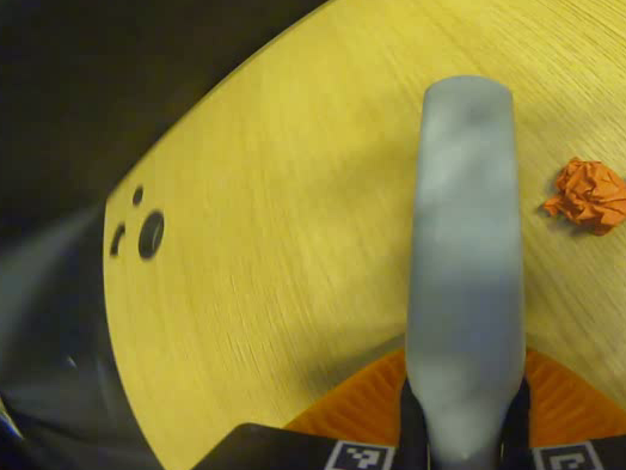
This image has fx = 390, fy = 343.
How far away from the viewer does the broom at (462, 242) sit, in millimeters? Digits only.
111
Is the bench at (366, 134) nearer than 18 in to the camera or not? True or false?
True
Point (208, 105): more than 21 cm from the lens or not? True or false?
True
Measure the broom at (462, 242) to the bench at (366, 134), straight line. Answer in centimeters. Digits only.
14.5
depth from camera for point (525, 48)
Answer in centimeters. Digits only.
17.6
